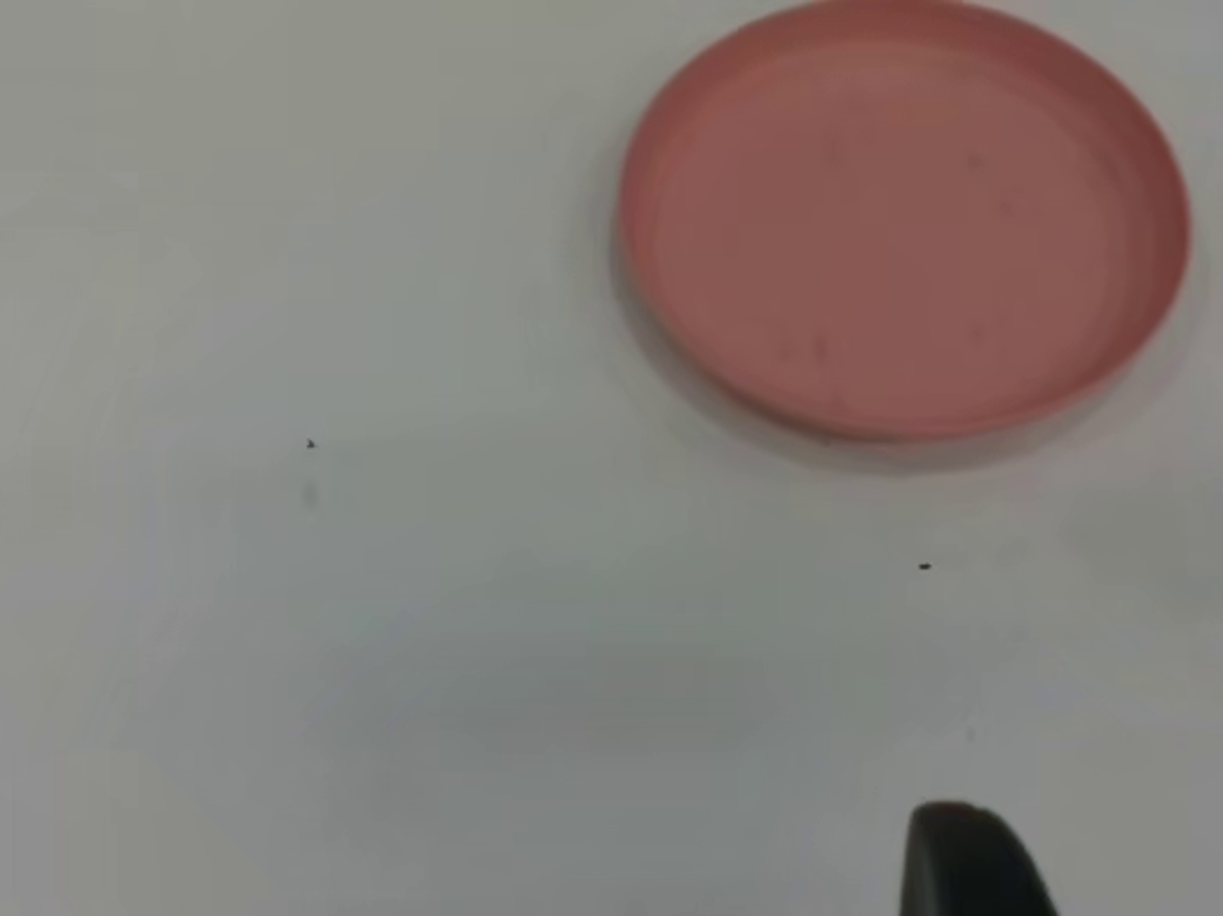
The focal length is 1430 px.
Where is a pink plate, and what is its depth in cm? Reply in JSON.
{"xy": [903, 216], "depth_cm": 53.0}
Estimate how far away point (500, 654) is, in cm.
45.9
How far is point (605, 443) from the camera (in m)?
0.492
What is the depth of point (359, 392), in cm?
50.3
